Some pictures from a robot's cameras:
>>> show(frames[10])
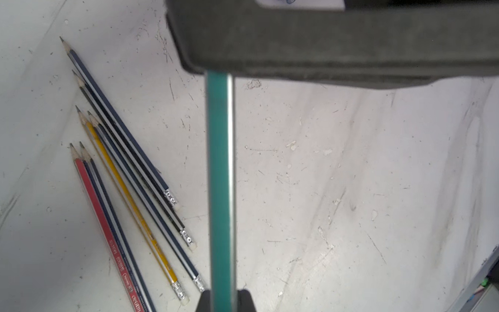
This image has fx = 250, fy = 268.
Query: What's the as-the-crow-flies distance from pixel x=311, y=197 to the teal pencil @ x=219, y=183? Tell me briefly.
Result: The distance is about 0.204 m.
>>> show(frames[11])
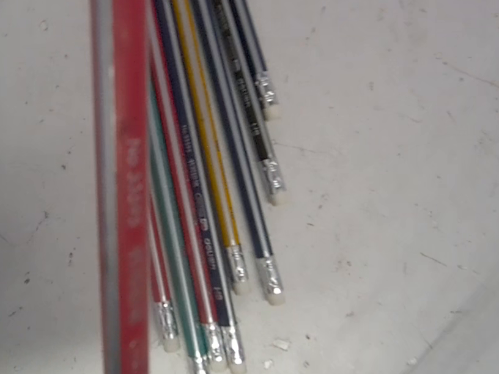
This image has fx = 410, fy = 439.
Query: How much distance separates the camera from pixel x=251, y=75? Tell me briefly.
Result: The depth is 0.186 m.
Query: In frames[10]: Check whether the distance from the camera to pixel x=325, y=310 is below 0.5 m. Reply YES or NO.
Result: YES.
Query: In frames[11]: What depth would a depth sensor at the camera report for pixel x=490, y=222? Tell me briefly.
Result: Its depth is about 0.222 m.
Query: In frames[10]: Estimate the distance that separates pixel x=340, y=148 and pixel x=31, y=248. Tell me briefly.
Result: Straight line: 0.293 m.
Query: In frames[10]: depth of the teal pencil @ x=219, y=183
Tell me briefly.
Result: Depth: 0.060 m.
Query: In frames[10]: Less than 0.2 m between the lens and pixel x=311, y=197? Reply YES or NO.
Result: NO.
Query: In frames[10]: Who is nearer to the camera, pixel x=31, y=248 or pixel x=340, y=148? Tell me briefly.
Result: Pixel x=31, y=248, I think.
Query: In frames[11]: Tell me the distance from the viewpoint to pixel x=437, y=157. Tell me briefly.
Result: Looks like 0.217 m.
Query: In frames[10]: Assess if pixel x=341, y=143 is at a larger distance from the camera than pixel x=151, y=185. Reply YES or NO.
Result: YES.
